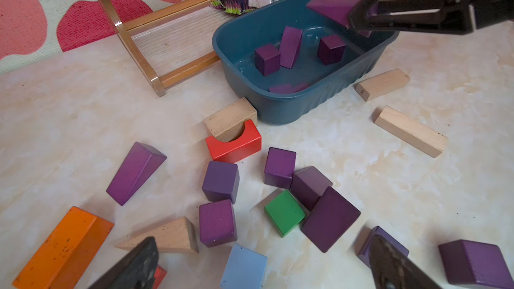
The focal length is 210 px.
Which side of the green block at (286, 214) would I tap, right or left as seen in the image, to move it closer to the purple brick at (144, 158)?
A. right
B. left
-> A.
Switching this landscape shot to portrait by rotating it 90 degrees to the right, is the green block at (286, 214) above or below the purple brick at (144, 158)?
A. above
B. below
-> B.
After applying np.flipud to the image, which would appear lower, the green block at (286, 214) or the orange block at (49, 276)?
A. the green block
B. the orange block
-> A.
Reading the photo row by row from the top, which of the orange block at (49, 276) or the green block at (286, 214) would you reach first?
A. the green block
B. the orange block
-> A.
Of the light-blue block at (246, 263) and the orange block at (49, 276), how many sit further right in the photo than the orange block at (49, 276): none or one?
A. one
B. none
-> A.
To give the light-blue block at (246, 263) more sideways clearance from the orange block at (49, 276), which way should the light-blue block at (246, 263) be slid in the image, right or left?
A. right
B. left
-> A.
